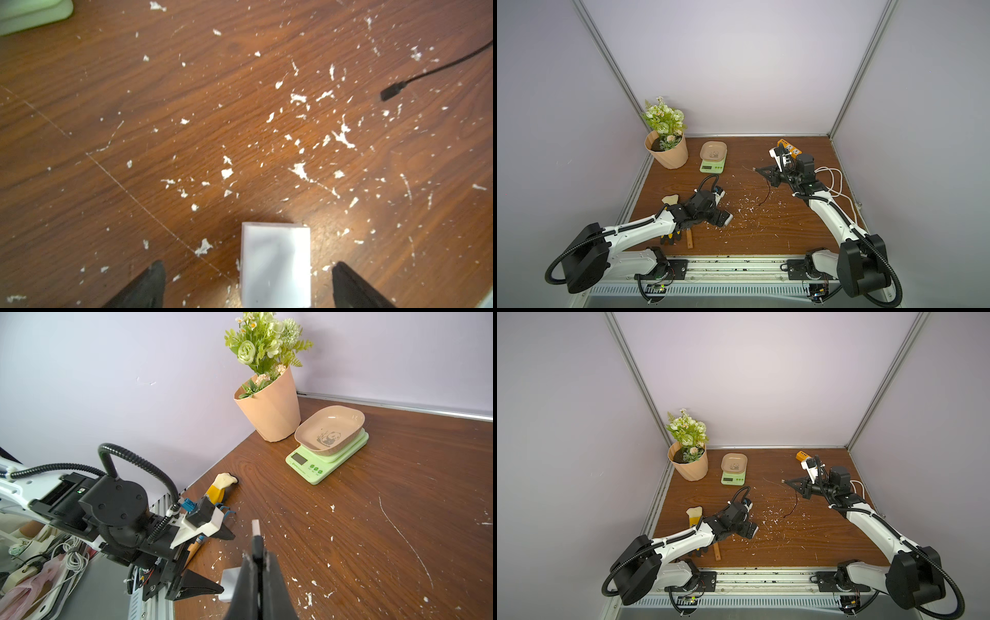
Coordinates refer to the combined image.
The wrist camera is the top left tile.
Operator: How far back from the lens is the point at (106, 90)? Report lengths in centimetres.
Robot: 14.5 centimetres
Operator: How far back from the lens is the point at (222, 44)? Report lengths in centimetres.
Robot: 17.0 centimetres
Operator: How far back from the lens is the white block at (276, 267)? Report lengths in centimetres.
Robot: 11.7 centimetres
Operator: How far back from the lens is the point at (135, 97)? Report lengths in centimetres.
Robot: 14.8 centimetres
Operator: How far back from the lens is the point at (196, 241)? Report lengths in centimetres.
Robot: 13.7 centimetres
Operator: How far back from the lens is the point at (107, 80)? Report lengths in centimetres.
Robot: 14.7 centimetres
